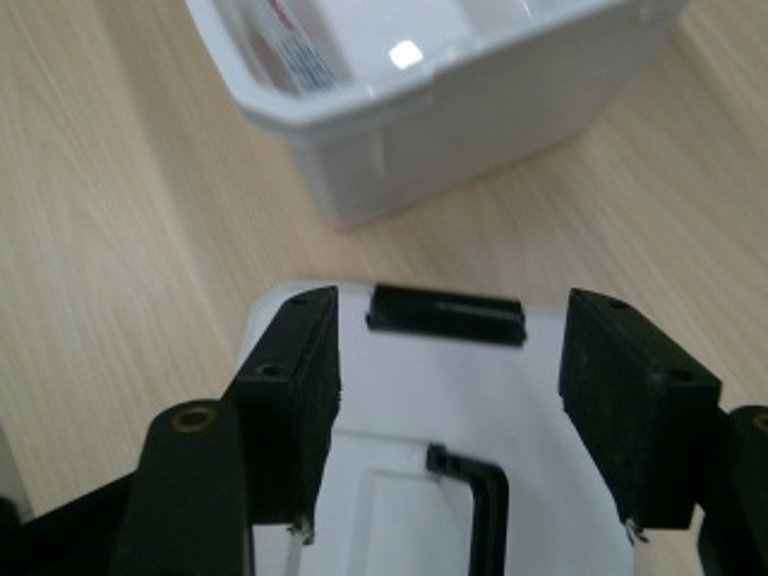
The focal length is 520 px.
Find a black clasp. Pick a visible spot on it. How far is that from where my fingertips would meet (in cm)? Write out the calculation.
Where the fingertips would meet: pixel (441, 318), depth ~ 11.2 cm
Black clasp: pixel (445, 315), depth ~ 23.1 cm
Forward = object depth - fingertip depth = 23.1 - 11.2 = 11.9 cm
Right of the fingertips ~ 1.1 cm
Down from the fingertips ~ 0.6 cm
Total distance = sqrt(forward**2 + right**2 + down**2) = sqrt(11.9**2 + 1.1**2 + 0.6**2) = 12.0 cm
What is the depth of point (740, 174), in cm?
28.1
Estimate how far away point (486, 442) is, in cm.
22.4
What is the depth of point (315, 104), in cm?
13.3
